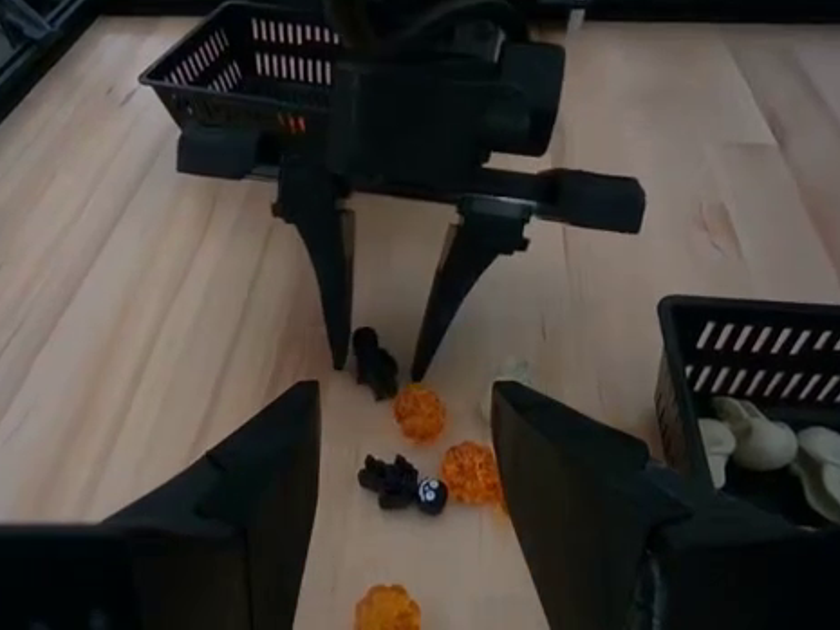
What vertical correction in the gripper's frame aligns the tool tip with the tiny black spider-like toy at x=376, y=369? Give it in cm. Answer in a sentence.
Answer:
The up/down offset of the tiny black spider-like toy at x=376, y=369 from the tool axis, in the tool frame, is 5.8 cm down.
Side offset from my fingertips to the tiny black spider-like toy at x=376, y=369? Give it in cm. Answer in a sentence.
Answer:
It's 0.6 cm to the left.
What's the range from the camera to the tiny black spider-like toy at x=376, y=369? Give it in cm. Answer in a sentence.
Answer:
The tiny black spider-like toy at x=376, y=369 sits about 26.0 cm away.
